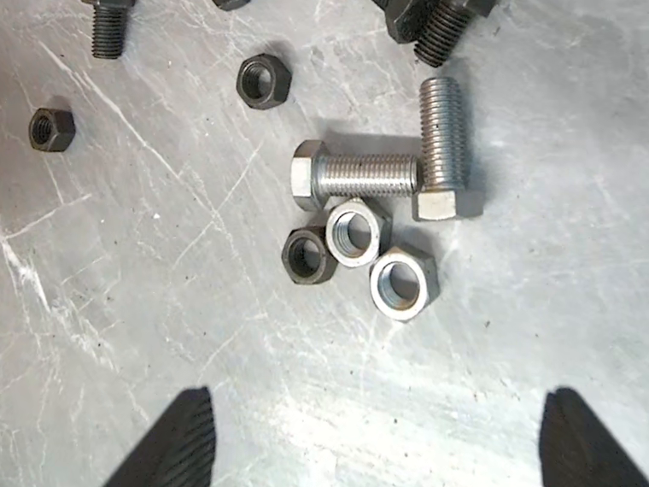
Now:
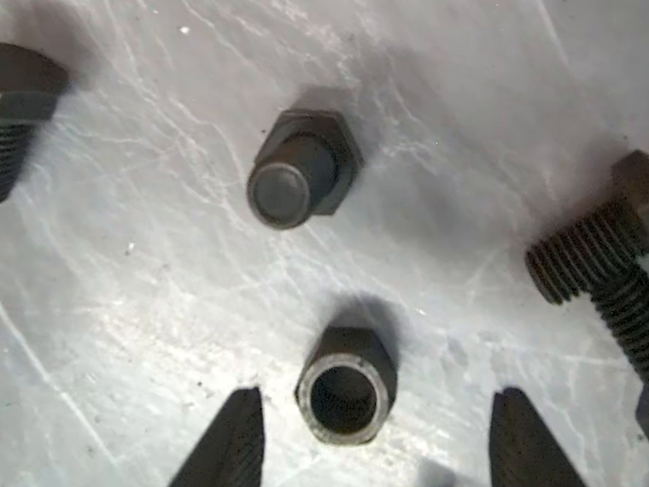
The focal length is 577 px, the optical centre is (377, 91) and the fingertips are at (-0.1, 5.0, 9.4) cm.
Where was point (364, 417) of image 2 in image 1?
[266, 89]
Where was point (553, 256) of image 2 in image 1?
out of view
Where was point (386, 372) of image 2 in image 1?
[276, 67]
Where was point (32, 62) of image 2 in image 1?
out of view
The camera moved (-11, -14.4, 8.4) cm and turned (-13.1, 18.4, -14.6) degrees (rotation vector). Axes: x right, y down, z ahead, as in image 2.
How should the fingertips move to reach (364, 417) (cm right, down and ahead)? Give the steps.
Match in image 1: (266, 89)
Lens distortion: small
Corrected for the turn = (266, 89) rotated by (13.1, -18.4, 14.6) degrees = (70, -113)
Parallax in y = -113 − 417 = -530 px
Pixels from centre = -113 − 91 = -204 px
Depth = (focal length × move down − pixels from centre × move ahead) / parallax = (577 × (-14.4) − (-204) × 8.4) / (-530) = (-8308.8 − (-1713.6)) / (-530) = -6595.2 / (-530) = 12.4 cm
Right of the camera ≈ -0.3 cm
Down from the camera ≈ 6.5 cm
From the fingertips = (right, down, depth) − fingertips = (-0.3, 6.5, 12.4) − (-0.1, 5.0, 9.4) = (-0.2, 1.5, 3.0) cm
Would the fingertips close on that exact spot? no
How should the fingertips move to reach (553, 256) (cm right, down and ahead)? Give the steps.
Match in image 1: out of view, so can't triangulate
Depth by eye ≈ 12.4 cm
Right of the camera ≈ 3.8 cm
Down from the camera ≈ 3.3 cm
From the fingertips = (right, down, depth) − fingertips = (3.8, 3.3, 12.4) − (-0.1, 5.0, 9.4) = (3.9, -1.7, 3.0) cm
Would the fingertips close on that exact spot? no
